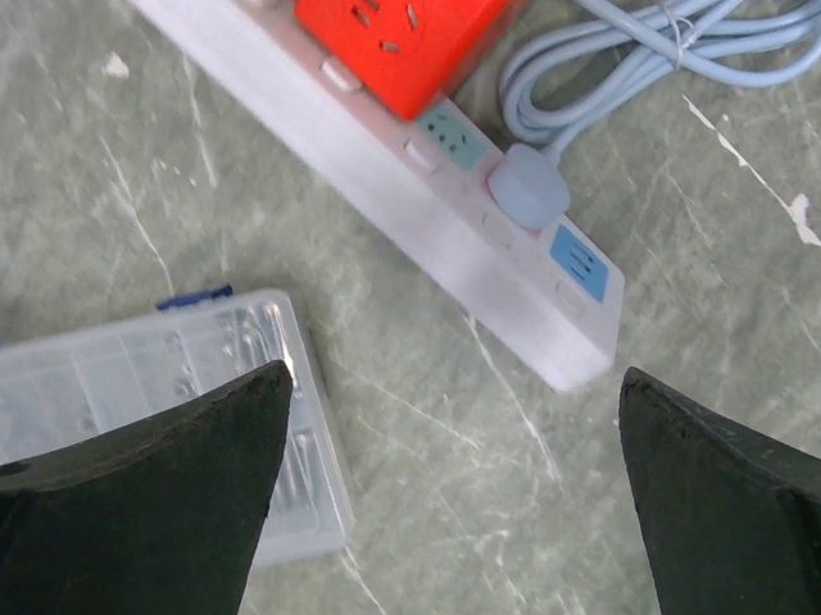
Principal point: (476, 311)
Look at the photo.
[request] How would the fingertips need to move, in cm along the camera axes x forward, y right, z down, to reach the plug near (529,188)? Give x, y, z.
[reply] (8.0, 2.8, -6.8)
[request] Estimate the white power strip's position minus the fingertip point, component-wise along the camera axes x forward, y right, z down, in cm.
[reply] (7.1, 3.1, -2.7)
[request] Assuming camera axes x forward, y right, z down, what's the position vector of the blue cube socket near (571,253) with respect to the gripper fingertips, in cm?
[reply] (10.7, 5.0, -4.4)
